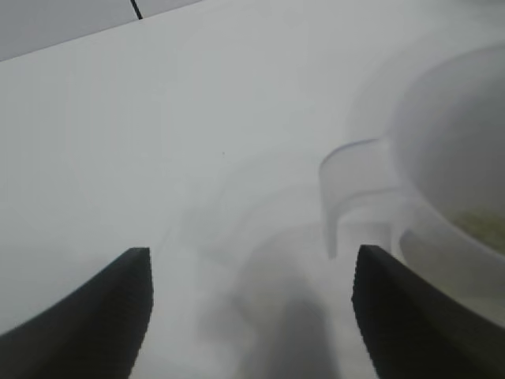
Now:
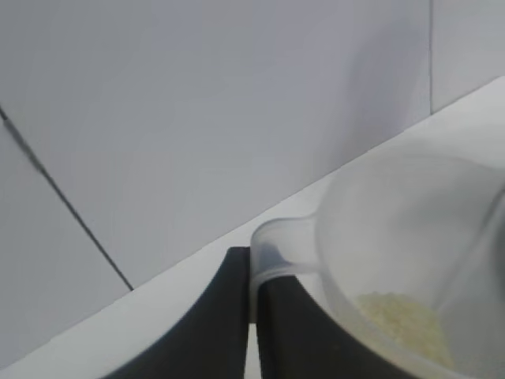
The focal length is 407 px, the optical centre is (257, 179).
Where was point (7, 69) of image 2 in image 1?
out of view
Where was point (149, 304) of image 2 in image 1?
[150, 37]
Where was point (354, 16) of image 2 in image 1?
out of view
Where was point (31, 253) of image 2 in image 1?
out of view
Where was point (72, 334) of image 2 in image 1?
[62, 53]
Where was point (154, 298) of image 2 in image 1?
[156, 33]
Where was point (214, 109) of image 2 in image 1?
out of view
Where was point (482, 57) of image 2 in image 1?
out of view
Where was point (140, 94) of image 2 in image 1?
out of view
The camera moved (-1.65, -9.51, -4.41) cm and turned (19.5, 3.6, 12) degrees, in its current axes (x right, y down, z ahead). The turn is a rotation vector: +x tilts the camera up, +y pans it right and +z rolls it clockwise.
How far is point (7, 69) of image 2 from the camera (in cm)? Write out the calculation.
Match in image 1: out of view, so can't triangulate
Depth: about 27.7 cm
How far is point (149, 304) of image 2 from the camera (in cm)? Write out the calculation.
Match in image 1: (150, 37)
Lens distortion: small
With the camera's turn undone = (150, 37) rotated by (-19.5, -3.6, -12) degrees = (116, 206)
Disparity in y = 206 - 304 = -98 px
Pixels from centre = 206 - 179 = 27 px
Depth = (focal length * move down - pixels from centre * move ahead) / disparity = (407 * (-9.51) - 27 * (-4.41)) / (-98) = (-3870.57 - (-119.07)) / (-98) = -3751.5 / (-98) = 38.3 cm
